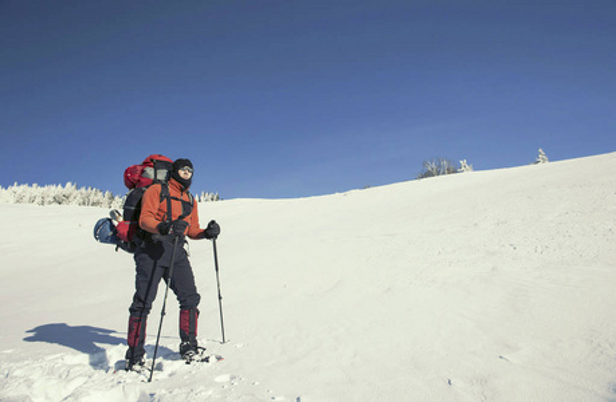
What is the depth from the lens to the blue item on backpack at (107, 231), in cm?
401.6
